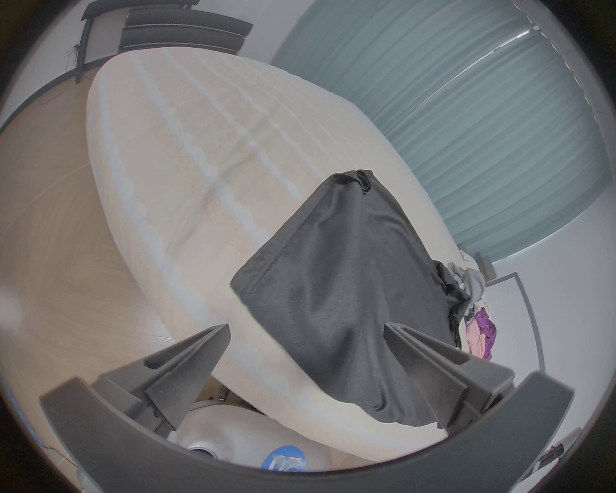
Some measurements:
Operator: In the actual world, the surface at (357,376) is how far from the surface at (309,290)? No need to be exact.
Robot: approx. 4 inches
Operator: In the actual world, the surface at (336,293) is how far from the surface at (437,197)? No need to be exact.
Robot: approx. 67 inches
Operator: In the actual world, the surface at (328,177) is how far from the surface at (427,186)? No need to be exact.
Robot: approx. 61 inches
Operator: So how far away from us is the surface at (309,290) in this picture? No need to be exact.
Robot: approx. 5 inches
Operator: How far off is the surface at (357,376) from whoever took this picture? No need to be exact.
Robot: approx. 5 inches
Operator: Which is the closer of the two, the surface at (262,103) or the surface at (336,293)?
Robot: the surface at (336,293)
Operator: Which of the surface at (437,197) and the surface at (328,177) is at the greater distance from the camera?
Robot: the surface at (437,197)
